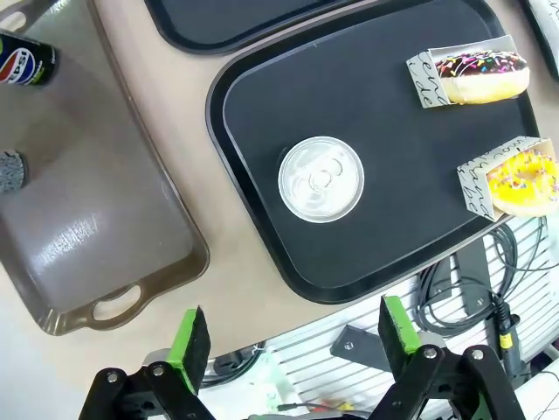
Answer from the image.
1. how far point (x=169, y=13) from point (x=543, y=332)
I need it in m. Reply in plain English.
The actual distance between point (x=169, y=13) and point (x=543, y=332) is close to 0.971 m.
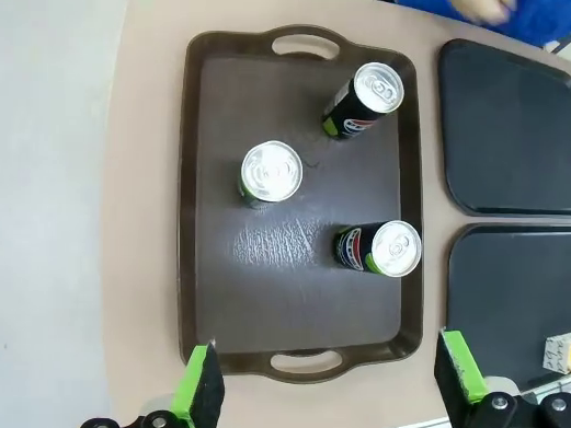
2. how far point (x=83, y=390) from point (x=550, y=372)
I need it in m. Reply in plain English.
The actual distance between point (x=83, y=390) and point (x=550, y=372) is close to 1.060 m.
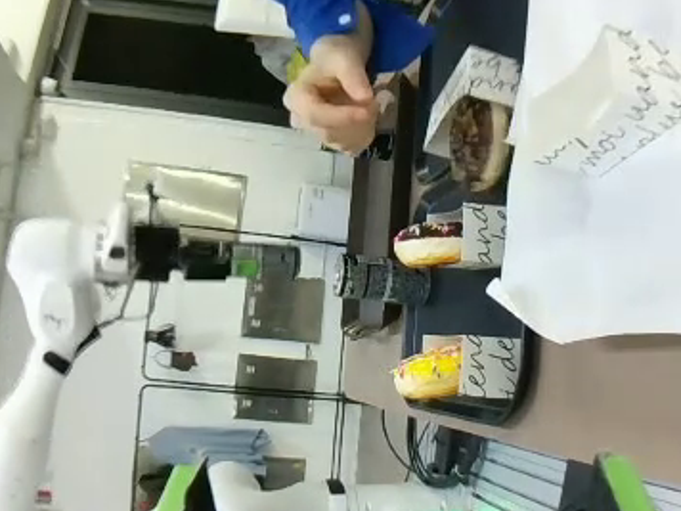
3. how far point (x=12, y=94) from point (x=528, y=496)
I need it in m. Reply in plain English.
The actual distance between point (x=12, y=94) and point (x=528, y=496) is close to 2.581 m.
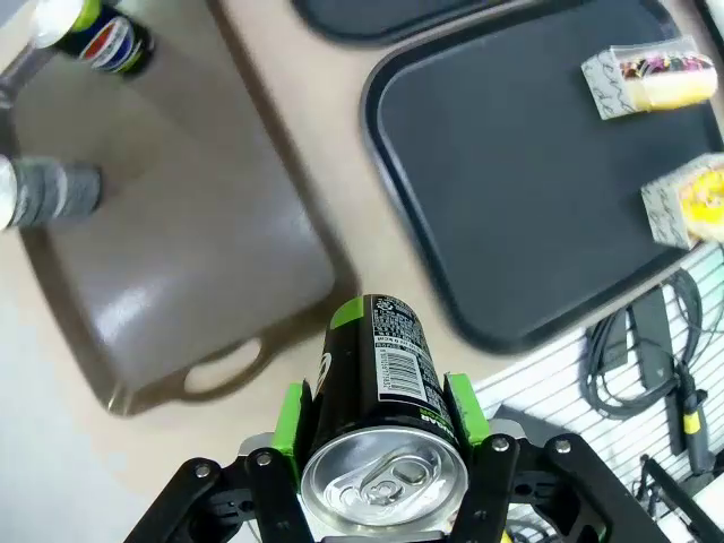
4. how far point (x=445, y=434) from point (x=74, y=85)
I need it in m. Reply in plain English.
The actual distance between point (x=445, y=434) and point (x=74, y=85) is close to 0.424 m.
